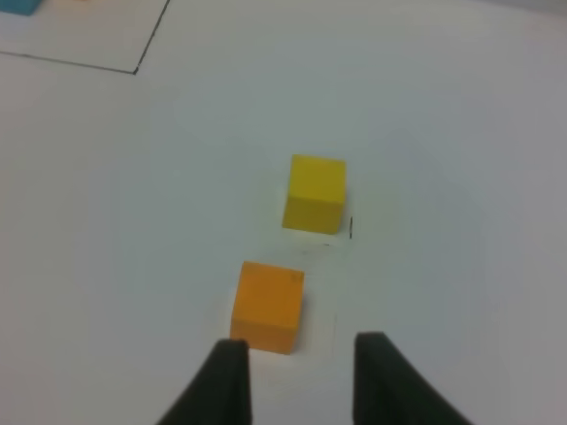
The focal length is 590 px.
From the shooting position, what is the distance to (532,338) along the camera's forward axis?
408mm

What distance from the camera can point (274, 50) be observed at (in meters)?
0.571

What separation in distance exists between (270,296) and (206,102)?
0.730 feet

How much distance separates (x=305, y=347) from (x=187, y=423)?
0.989 ft

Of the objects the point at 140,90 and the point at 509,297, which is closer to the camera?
the point at 509,297

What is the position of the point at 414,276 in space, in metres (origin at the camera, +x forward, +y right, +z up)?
(0.427, 0.094, -0.046)

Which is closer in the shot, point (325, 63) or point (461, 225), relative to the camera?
point (461, 225)

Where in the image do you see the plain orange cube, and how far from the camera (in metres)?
(268, 307), 0.353 metres

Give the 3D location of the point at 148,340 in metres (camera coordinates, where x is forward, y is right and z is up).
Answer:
(0.369, -0.085, -0.080)

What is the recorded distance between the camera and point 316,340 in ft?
1.261

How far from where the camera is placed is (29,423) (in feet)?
1.080

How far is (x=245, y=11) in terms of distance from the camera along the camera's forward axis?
60.4 cm

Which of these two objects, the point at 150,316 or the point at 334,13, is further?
the point at 334,13

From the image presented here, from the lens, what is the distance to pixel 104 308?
1.243ft

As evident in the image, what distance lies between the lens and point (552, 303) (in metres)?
0.428

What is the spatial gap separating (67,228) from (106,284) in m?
0.055

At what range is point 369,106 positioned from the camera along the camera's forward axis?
21.19 inches
